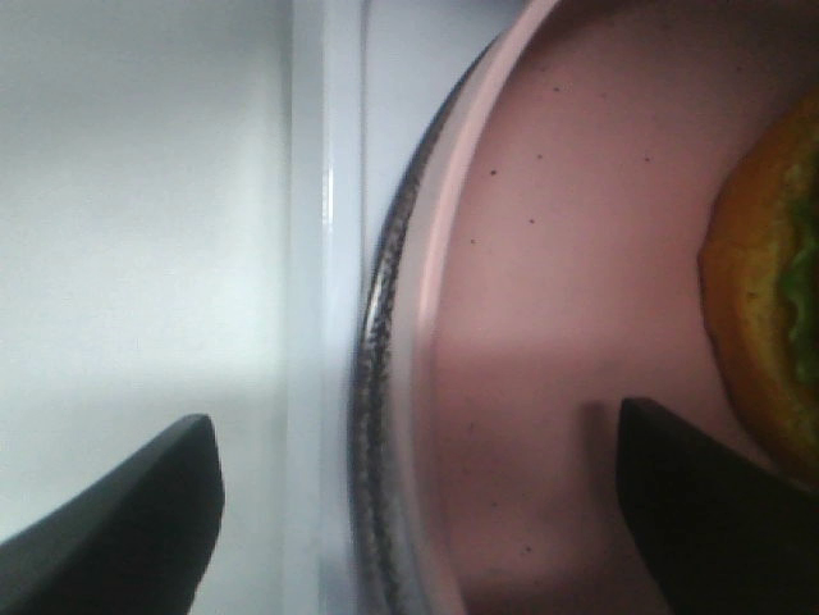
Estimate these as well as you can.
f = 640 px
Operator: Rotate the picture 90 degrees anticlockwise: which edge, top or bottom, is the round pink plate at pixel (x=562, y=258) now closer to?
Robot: top
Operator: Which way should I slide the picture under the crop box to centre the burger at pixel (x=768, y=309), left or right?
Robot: left
